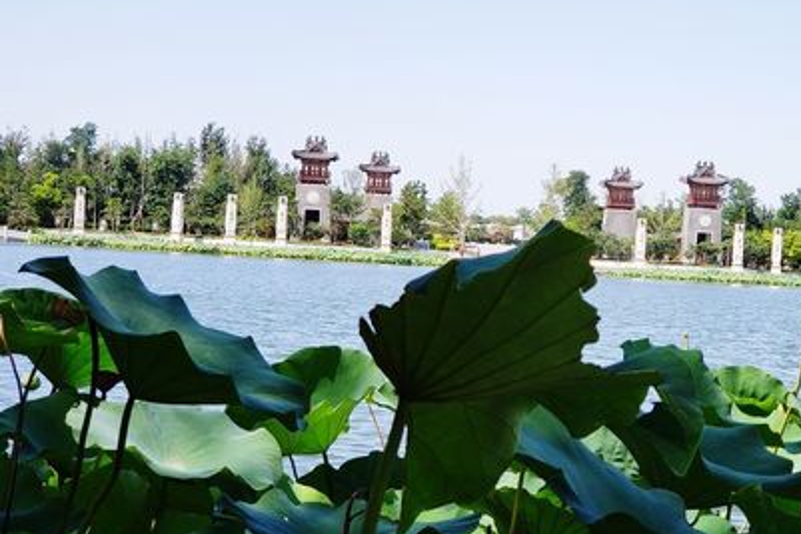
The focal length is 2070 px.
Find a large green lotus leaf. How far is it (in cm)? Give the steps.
Pixel: (486, 359)
Edges: (406, 519), (570, 235)
Size in the image = √((570 − 406)² + (519 − 235)²) = 328 px
Real size ≈ 47.3 cm
Depth = focal length × real size ÷ size in the image = 2070 × 47.3 ÷ 328 = 298.5 cm
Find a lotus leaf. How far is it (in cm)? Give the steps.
Pixel: (172, 345)
Edges: (28, 263), (296, 417)
Size in the image = √((296 − 28)² + (417 − 263)²) = 309 px
Real size ≈ 51.7 cm
Depth = focal length × real size ÷ size in the image = 2070 × 51.7 ÷ 309 = 346.3 cm
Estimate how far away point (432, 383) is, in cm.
301.6
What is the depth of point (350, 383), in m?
4.682
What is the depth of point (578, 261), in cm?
295.4
